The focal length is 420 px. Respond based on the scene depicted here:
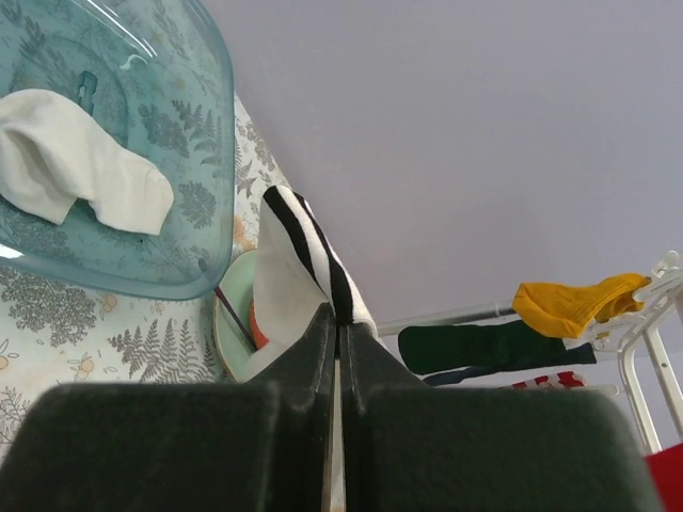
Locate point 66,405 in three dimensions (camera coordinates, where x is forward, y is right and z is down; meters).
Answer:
(0.033, -0.022, 0.012)

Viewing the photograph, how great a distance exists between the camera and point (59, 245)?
13.66 inches

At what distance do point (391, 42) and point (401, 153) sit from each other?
15.8 centimetres

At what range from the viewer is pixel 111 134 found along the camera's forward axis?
0.42 metres

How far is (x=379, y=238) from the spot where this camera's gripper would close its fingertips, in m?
0.60

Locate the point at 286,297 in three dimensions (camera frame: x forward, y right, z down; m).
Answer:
(0.160, -0.021, 0.014)

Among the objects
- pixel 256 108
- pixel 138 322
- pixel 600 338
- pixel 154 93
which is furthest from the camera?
pixel 256 108

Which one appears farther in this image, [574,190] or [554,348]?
[574,190]

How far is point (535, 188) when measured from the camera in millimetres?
639

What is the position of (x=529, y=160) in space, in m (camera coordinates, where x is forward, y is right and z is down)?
(0.619, 0.279, -0.149)

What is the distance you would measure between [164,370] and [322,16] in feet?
1.63

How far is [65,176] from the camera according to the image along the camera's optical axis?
0.33 metres

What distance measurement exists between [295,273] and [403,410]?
4.73 inches

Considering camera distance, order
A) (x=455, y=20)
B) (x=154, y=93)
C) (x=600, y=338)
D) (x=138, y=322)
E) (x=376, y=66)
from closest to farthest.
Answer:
(x=138, y=322) → (x=600, y=338) → (x=154, y=93) → (x=455, y=20) → (x=376, y=66)

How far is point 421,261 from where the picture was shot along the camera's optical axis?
2.475 ft

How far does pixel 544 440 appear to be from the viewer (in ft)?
0.10

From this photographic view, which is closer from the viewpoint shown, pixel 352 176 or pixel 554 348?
pixel 554 348

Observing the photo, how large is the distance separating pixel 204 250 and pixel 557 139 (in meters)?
0.51

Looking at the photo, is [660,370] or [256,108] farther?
[256,108]

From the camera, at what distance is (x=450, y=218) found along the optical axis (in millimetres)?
696

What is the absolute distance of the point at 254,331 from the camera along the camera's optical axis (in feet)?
1.60

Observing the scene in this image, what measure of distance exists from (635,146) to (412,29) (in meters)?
0.35

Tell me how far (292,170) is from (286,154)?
29mm

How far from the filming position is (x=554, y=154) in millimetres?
607

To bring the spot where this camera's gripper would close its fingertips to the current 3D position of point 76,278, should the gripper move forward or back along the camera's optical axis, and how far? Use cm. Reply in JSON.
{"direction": "forward", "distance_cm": 12.6}

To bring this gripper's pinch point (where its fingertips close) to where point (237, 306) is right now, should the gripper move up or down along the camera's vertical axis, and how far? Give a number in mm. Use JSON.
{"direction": "down", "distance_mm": 35}

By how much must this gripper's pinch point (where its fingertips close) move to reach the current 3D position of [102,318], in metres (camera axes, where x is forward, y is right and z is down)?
(0.214, -0.207, 0.031)
